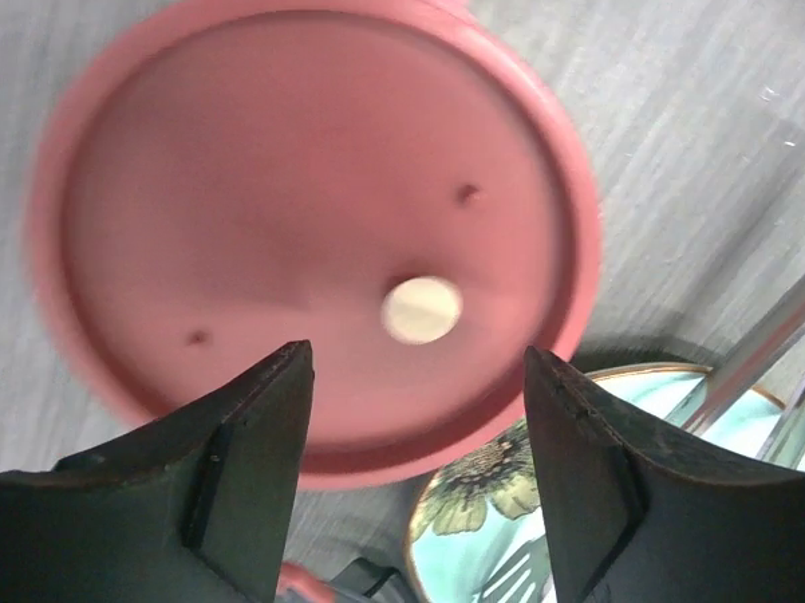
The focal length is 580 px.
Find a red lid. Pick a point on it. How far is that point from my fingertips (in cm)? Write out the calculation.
Where the fingertips would meet: at (415, 354), depth ~ 14.9 cm
Red lid: at (310, 148), depth ~ 14.3 cm
Forward = object depth - fingertip depth = 14.3 - 14.9 = -0.6 cm
Right of the fingertips ~ -2.6 cm
Down from the fingertips ~ -5.2 cm
Total distance = sqrt(forward**2 + right**2 + down**2) = sqrt((-0.6)**2 + (-2.6)**2 + (-5.2)**2) = 5.8 cm
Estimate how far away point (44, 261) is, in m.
0.140
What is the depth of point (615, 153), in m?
0.214
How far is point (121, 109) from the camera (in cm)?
13.1
